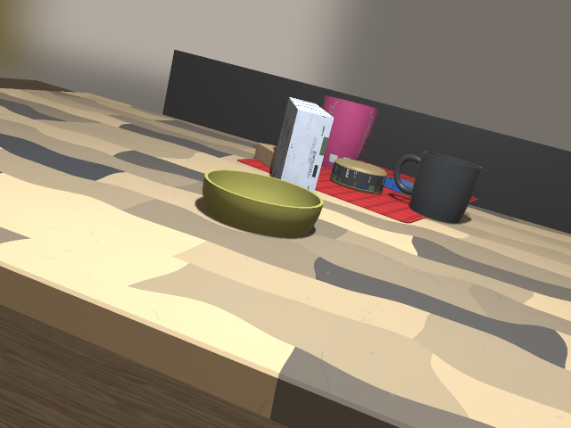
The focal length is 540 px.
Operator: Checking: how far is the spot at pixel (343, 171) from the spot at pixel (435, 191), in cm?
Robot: 14.4 centimeters.
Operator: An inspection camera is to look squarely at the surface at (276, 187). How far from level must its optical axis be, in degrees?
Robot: 5°.
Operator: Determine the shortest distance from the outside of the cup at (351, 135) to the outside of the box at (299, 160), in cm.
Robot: 13.1 centimeters.
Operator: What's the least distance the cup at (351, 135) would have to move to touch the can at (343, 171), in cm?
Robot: 5.4 centimeters.
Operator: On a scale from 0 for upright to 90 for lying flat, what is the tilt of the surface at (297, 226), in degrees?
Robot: 15°.
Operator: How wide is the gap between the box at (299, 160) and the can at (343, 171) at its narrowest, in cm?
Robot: 5.7 centimeters.
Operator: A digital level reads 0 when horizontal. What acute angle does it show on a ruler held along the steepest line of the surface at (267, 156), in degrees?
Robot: 90°.
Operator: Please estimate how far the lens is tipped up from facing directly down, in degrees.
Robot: 75°.
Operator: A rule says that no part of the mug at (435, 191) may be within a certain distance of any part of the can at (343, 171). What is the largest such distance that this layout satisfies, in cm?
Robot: 1.4 centimeters.
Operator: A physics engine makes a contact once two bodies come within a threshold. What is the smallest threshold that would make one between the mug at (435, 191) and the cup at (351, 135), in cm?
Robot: 13.5 centimeters.
